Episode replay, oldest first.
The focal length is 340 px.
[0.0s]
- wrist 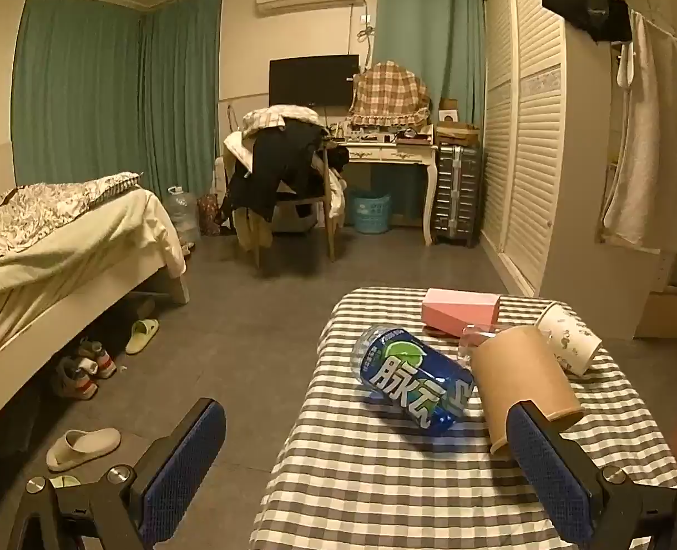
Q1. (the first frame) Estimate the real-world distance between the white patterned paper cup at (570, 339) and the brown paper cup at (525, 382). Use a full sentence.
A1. Measured in 3D, the distance from the white patterned paper cup at (570, 339) to the brown paper cup at (525, 382) is 16.7 cm.

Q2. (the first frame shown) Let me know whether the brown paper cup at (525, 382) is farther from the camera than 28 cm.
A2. no

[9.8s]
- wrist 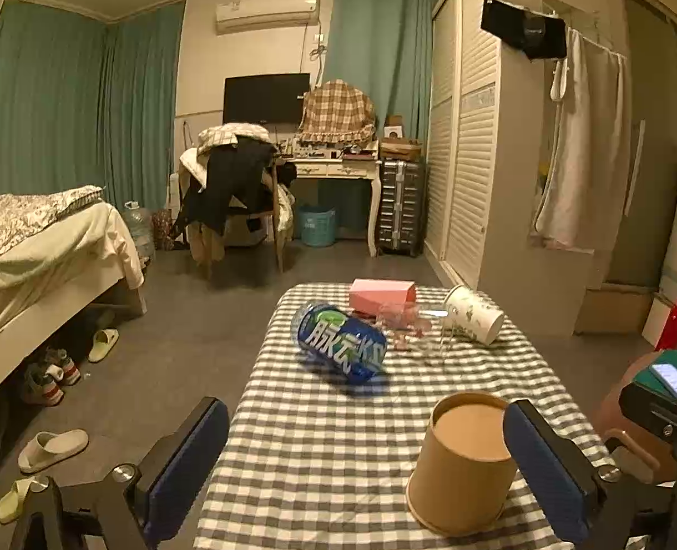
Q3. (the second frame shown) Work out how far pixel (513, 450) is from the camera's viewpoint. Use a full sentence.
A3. From the lens, pixel (513, 450) is about 9.3 cm away.

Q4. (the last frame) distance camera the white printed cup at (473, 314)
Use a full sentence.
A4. The camera sees the white printed cup at (473, 314) at a depth of 45.7 cm.

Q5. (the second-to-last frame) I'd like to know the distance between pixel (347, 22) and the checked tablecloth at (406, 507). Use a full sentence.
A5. Pixel (347, 22) and the checked tablecloth at (406, 507) are 302.4 cm apart.

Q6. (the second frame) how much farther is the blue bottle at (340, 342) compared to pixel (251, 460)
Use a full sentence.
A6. The depth of the blue bottle at (340, 342) exceeds that of pixel (251, 460) by 10.0 cm.

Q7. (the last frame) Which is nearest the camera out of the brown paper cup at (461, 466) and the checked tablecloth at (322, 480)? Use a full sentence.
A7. Between the brown paper cup at (461, 466) and the checked tablecloth at (322, 480), the one closer to the camera is the brown paper cup.

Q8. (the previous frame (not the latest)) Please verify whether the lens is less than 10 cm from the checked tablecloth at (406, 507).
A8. no

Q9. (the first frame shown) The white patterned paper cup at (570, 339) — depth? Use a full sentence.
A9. The range from the camera to the white patterned paper cup at (570, 339) is 32.6 cm.

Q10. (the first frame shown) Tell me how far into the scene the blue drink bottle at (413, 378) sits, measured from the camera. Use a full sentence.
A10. The distance from the camera to the blue drink bottle at (413, 378) is 27.5 cm.

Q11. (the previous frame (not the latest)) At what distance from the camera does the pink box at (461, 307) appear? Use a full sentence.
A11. From where the picture was taken, the pink box at (461, 307) is about 40.5 cm away.

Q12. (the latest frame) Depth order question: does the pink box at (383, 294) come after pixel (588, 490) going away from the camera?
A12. yes

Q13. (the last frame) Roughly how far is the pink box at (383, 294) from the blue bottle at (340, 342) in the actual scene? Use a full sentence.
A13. The 3D distance between the pink box at (383, 294) and the blue bottle at (340, 342) comes to 16.5 cm.

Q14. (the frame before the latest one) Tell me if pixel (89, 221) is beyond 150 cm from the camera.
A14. no

